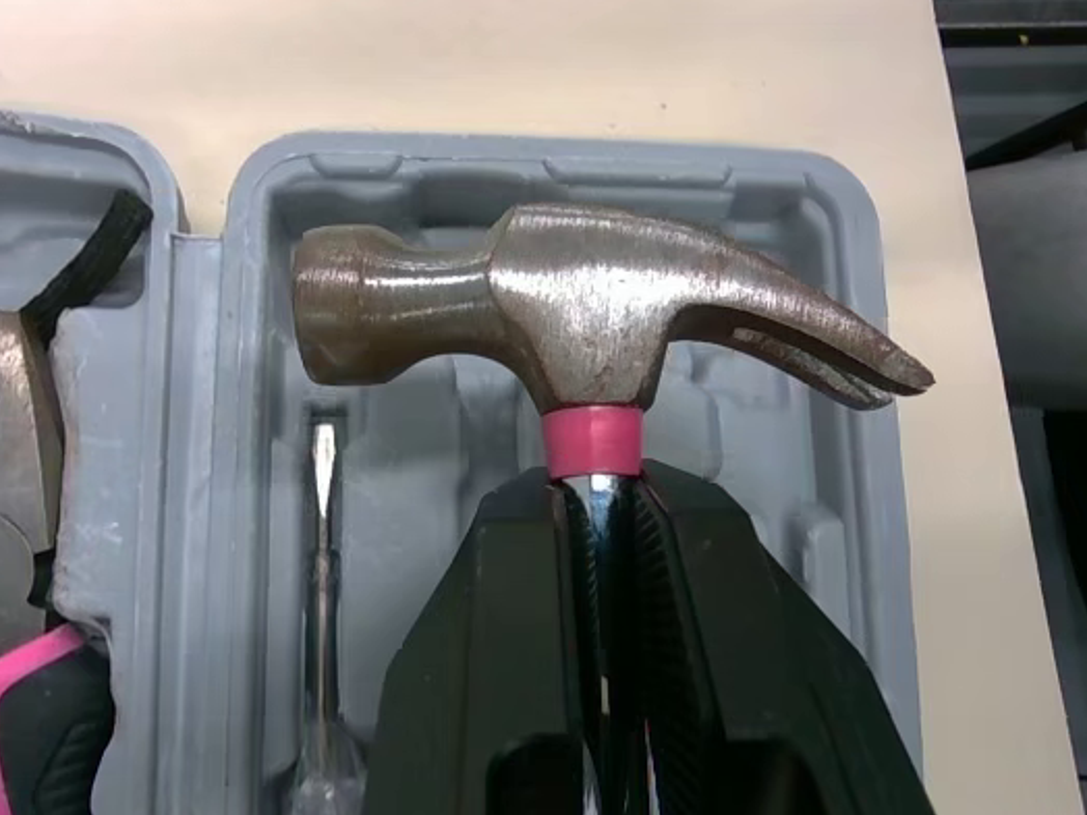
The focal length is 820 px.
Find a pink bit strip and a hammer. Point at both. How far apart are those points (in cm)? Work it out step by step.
Pink bit strip: at (588, 438), depth ≈ 9.4 cm
Hammer: at (573, 293), depth ≈ 9.5 cm
Gap across the image ≈ 1.7 cm
Depth gap = 9.5 - 9.4 = 0.1 cm
Straight-line distance = √(gap across the image² + depth gap²) = √(1.7² + 0.1²) = 1.7 cm
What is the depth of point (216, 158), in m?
0.171
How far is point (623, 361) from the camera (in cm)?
9.5
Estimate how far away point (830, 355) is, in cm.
9.3
